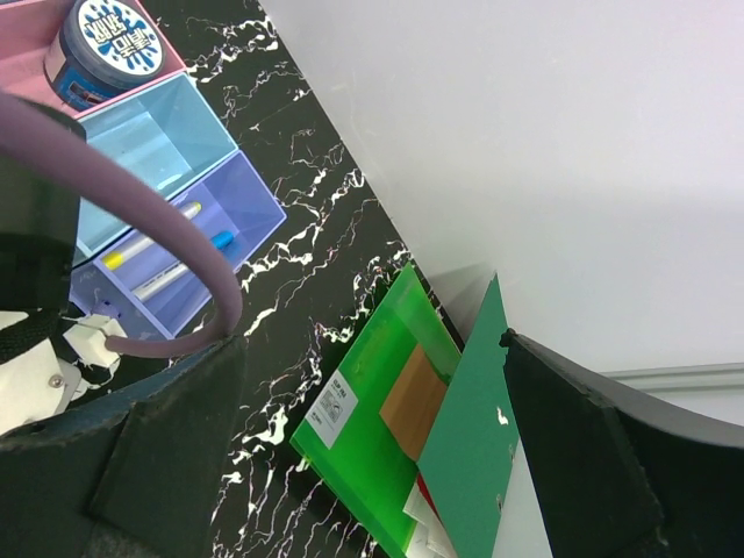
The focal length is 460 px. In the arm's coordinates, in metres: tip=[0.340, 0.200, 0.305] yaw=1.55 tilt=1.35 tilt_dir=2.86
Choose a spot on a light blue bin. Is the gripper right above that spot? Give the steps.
Light blue bin: at (164, 134)
Where the gripper would land: (68, 404)
Error right in the picture ~ 0.023 m
Error up in the picture ~ 0.246 m
Picture right, in the arm's axes = (cos(yaw), sin(yaw)) = (cos(1.55), sin(1.55)) = (0.021, 1.000)
Picture up, in the arm's axes = (-sin(yaw), cos(yaw)) = (-1.000, 0.021)
Move = error right * picture right + error up * picture up = 0.023 * (0.021, 1.000) + 0.246 * (-1.000, 0.021) = (-0.246, 0.028) m
Goal = tip + move = (0.340, 0.200) + (-0.246, 0.028) = (0.094, 0.228) m
Distance to move = sqrt((-0.246)**2 + 0.028**2) = 0.248 m
Lined up (within 0.02 m)? 0.248 >= 0.02, so no
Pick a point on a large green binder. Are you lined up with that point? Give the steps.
Large green binder: at (471, 444)
Where the gripper would land: (68, 404)
Error right in the picture ~ 0.389 m
Error up in the picture ~ -0.025 m
Picture right, in the arm's axes = (cos(yaw), sin(yaw)) = (cos(1.55), sin(1.55)) = (0.021, 1.000)
Picture up, in the arm's axes = (-sin(yaw), cos(yaw)) = (-1.000, 0.021)
Move = error right * picture right + error up * picture up = 0.389 * (0.021, 1.000) + (-0.025) * (-1.000, 0.021) = (0.033, 0.388) m
Goal = tip + move = (0.340, 0.200) + (0.033, 0.388) = (0.373, 0.588) m
Distance to move = sqrt(0.033**2 + 0.388**2) = 0.389 m
Lined up (within 0.02 m)? 0.389 >= 0.02, so no
